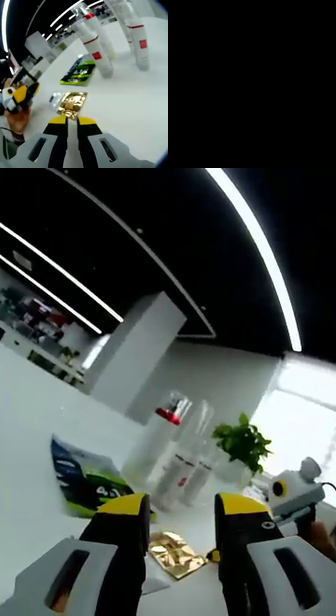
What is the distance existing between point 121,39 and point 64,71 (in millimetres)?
282

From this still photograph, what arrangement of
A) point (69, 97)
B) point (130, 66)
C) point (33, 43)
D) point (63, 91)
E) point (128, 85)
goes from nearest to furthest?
point (128, 85)
point (130, 66)
point (69, 97)
point (63, 91)
point (33, 43)

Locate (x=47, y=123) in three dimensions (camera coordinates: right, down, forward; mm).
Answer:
(-91, 103, 153)

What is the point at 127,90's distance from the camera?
0.370ft

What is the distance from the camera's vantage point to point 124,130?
7.5 cm

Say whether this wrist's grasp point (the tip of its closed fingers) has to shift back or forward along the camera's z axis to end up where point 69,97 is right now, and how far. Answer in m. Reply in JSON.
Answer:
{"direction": "forward", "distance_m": 0.053}

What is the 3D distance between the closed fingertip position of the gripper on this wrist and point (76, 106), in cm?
2.4

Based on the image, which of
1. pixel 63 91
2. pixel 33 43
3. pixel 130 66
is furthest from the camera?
pixel 33 43

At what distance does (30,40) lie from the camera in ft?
9.380

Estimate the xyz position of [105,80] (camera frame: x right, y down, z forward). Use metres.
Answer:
(0.046, -0.008, 0.155)

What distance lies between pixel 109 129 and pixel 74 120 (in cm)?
6.8

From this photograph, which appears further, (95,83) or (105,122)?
(95,83)

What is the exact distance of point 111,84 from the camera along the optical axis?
0.456ft

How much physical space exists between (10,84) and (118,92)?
0.718 meters

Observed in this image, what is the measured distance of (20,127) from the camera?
156mm

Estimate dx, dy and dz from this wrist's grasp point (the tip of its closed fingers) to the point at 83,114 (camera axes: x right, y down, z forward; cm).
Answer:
(0.8, 0.0, 0.1)

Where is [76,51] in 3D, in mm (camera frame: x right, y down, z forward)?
(-40, -193, 412)

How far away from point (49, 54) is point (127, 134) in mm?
4350

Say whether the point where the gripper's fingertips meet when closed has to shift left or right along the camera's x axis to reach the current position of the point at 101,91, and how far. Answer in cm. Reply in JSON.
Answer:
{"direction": "right", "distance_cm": 4.2}

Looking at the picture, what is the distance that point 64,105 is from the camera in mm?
168

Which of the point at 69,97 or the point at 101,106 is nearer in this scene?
the point at 101,106

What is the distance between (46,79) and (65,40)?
10.018ft

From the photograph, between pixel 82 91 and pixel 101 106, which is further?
pixel 82 91

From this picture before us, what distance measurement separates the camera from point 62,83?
0.784ft

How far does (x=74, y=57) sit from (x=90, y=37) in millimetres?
268

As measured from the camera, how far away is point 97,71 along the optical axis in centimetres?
18.8

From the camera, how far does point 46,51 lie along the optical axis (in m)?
3.620
